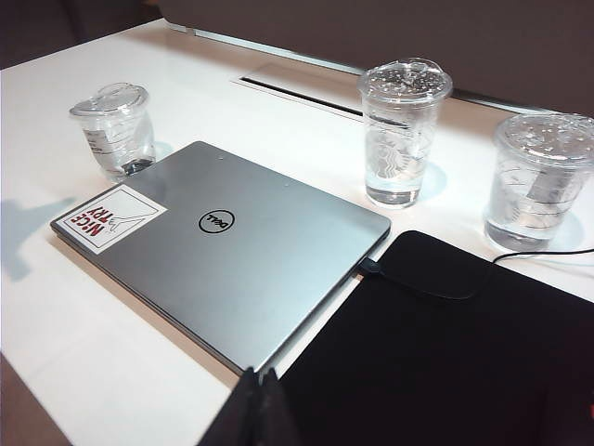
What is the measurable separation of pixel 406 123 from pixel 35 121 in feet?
2.135

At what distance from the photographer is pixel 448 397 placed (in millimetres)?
319

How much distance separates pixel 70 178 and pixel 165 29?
0.696m

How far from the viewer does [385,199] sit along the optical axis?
1.647 ft

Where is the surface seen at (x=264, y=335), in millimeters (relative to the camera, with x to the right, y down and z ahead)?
(-32, 96, 356)

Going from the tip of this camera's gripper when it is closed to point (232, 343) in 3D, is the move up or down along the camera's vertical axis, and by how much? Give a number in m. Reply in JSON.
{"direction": "down", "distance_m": 0.065}

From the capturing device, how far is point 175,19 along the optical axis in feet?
3.529

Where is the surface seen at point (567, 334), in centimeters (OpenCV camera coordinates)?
(22.4, 9.5, 35.7)

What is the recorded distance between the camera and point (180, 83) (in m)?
0.840

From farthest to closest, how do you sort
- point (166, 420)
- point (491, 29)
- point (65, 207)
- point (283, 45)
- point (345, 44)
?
point (283, 45) > point (345, 44) > point (491, 29) > point (65, 207) > point (166, 420)

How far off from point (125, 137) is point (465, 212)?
427 mm

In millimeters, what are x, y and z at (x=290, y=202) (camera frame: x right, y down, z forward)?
(-13, -23, 494)

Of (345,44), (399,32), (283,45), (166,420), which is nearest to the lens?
(166,420)

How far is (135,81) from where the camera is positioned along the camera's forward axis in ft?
2.809

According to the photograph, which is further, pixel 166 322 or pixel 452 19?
pixel 452 19

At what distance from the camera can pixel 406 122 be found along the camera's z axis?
0.425m

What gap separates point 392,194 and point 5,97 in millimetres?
794

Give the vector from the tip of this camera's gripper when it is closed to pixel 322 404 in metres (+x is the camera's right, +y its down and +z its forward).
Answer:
(0.024, 0.100, 0.221)

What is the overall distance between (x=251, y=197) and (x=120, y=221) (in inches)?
5.92

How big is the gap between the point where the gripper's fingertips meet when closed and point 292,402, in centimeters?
24.3

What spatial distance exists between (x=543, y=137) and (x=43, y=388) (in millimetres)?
482

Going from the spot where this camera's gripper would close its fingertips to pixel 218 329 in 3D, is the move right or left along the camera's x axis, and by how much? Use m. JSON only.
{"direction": "left", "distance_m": 0.063}

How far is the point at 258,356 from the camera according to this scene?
343 mm

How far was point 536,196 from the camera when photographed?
1.277 ft

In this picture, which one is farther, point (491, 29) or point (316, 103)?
point (316, 103)

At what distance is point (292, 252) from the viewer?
43.0 cm

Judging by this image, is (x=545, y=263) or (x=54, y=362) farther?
(x=545, y=263)
